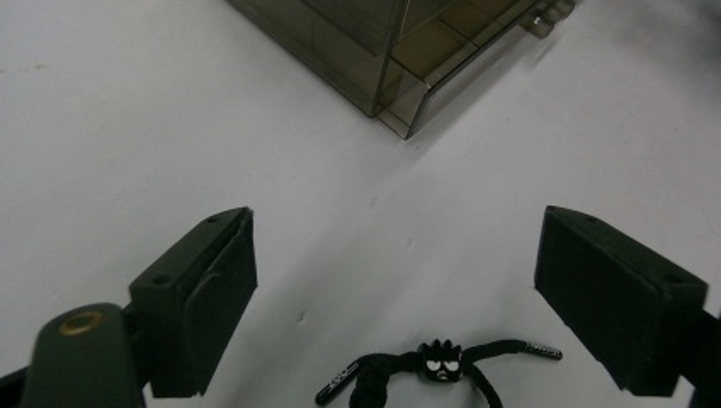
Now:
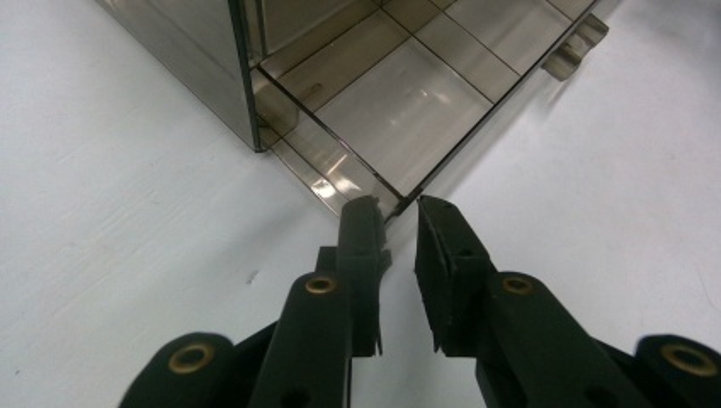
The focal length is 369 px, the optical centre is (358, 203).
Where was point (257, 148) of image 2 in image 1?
[371, 114]
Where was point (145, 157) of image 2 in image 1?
[290, 120]
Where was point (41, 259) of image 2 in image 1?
[231, 183]
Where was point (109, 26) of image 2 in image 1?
[256, 35]
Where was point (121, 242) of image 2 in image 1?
[281, 174]
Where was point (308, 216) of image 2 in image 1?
[407, 162]
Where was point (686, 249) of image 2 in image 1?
[691, 194]
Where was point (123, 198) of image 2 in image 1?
[279, 146]
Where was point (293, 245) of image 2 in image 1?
[399, 180]
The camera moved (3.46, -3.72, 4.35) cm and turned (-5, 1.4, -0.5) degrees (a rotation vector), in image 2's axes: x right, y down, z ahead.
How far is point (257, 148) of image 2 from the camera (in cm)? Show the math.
Match in image 1: (371, 114)
Lens distortion: small
With the camera's turn undone = (371, 114) rotated by (5, -1.4, 0.5) degrees = (363, 79)
Parallax in x = 363 - 257 = 106 px
Pixels from centre = 363 - 358 = 5 px
Depth = (focal length * move right - pixels from centre * move ahead) / parallax = (369 * 3.46 - 5 * 4.35) / 106 = (1276.74 - 21.75) / 106 = 1254.99 / 106 = 11.8 cm
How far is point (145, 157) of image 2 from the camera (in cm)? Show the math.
Match in image 1: (290, 120)
Lens distortion: small
With the camera's turn undone = (290, 120) rotated by (5, -1.4, 0.5) degrees = (280, 84)
Parallax in x = 280 - 145 = 135 px
Pixels from centre = 280 - 358 = -78 px
Depth = (focal length * move right - pixels from centre * move ahead) / parallax = (369 * 3.46 - (-78) * 4.35) / 135 = (1276.74 - (-339.3)) / 135 = 1616.04 / 135 = 12.0 cm
